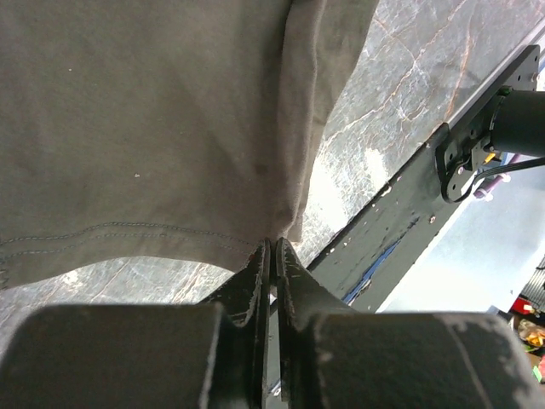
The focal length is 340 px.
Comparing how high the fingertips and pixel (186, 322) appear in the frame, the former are higher.
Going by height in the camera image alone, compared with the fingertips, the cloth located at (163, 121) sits higher.
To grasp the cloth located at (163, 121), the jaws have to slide left.
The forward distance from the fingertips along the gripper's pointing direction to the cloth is 2 inches.
